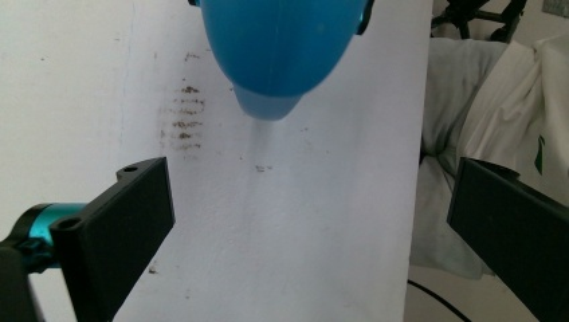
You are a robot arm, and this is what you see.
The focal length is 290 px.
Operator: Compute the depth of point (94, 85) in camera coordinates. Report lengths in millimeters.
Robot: The camera is 278 mm from point (94, 85).
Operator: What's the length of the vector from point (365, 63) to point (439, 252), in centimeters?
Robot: They're about 29.7 cm apart.
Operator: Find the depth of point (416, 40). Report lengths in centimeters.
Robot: 30.2 cm, roughly.
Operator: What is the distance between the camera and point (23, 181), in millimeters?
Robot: 274 mm.
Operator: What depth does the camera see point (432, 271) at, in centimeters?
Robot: Around 97.3 cm.
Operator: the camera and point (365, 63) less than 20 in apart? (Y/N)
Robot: Y
